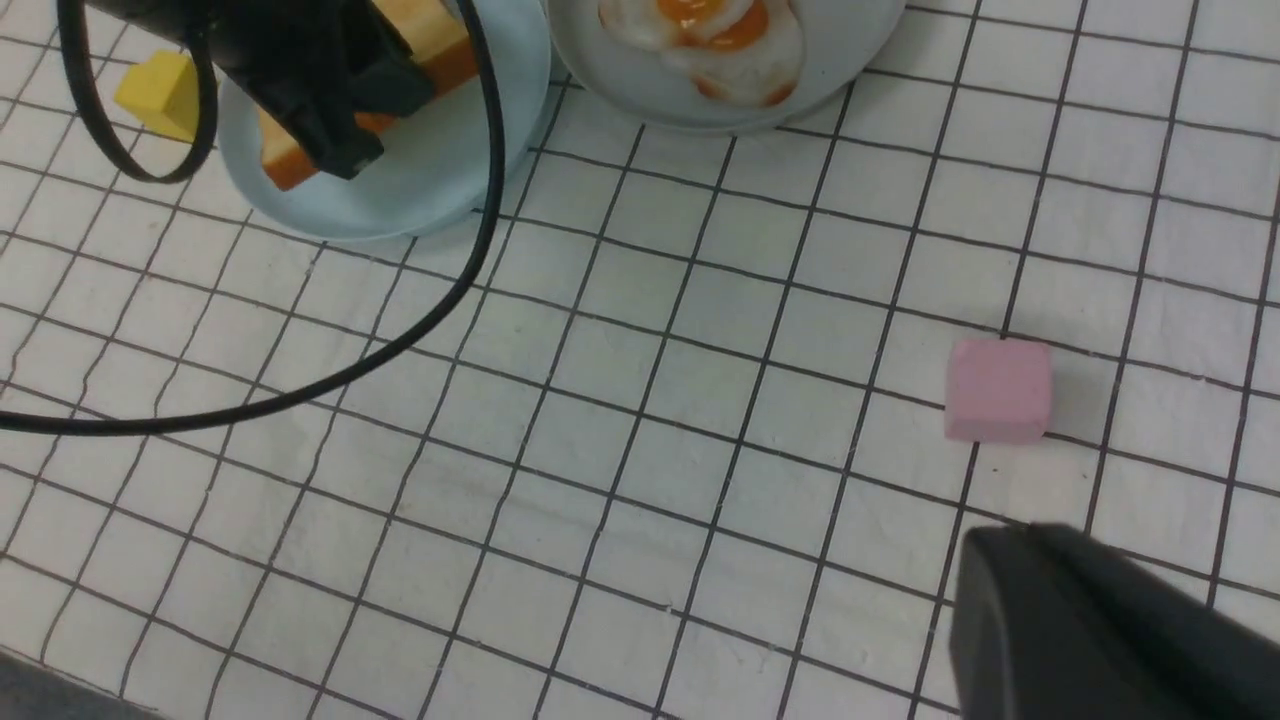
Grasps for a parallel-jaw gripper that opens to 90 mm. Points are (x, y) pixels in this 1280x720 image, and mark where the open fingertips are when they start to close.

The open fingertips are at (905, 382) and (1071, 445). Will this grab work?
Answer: Yes

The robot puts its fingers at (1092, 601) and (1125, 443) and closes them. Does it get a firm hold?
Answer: No

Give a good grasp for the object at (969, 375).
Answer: [[917, 396], [1065, 405]]

